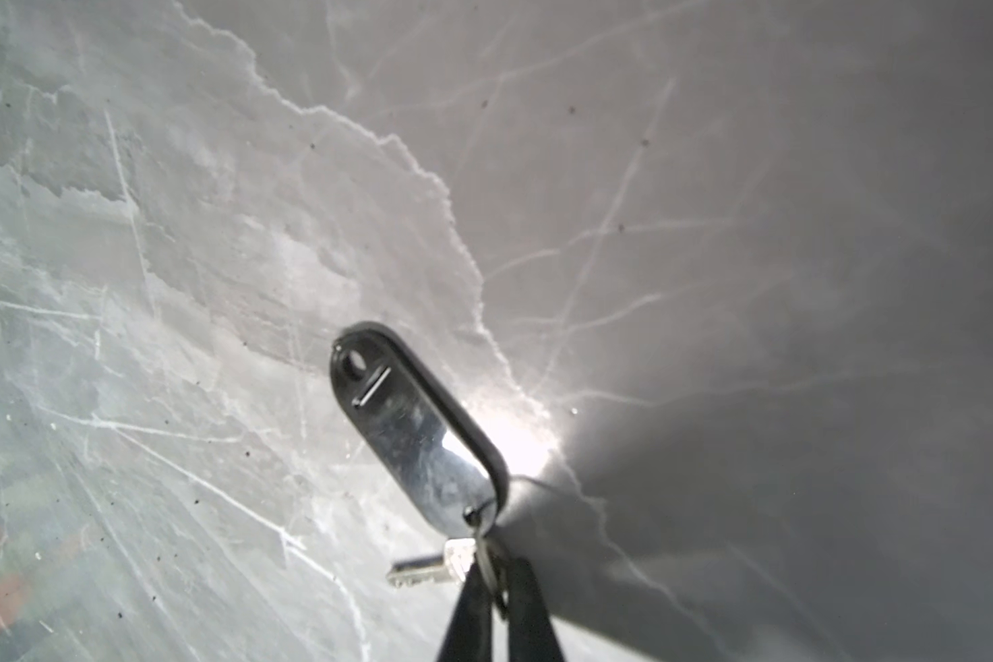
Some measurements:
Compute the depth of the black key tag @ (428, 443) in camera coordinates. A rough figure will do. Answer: 10 cm.
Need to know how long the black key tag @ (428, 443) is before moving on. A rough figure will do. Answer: That's around 5 cm.
